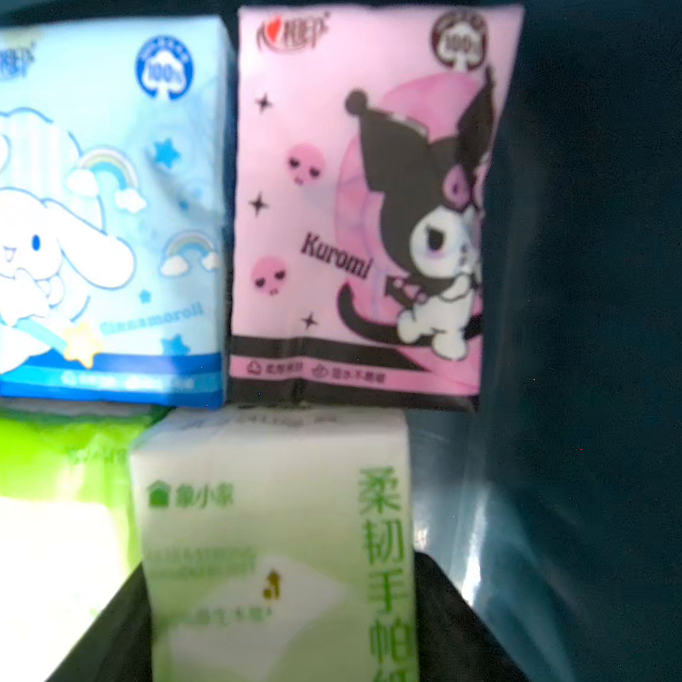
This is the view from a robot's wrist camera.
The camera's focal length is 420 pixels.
Which way the blue pack at pixel (106, 208) moves to reach the pink pack at pixel (362, 208), left or right in the image: right.
Since the blue pack at pixel (106, 208) won't move, the pale green pocket tissue pack at pixel (272, 514) must go to the left in the image to meet it.
The blue pack at pixel (106, 208) is the target; the vertical direction the pale green pocket tissue pack at pixel (272, 514) needs to travel in the image is up.
Vertical direction in the photo, the pink pack at pixel (362, 208) to the pale green pocket tissue pack at pixel (272, 514): down.
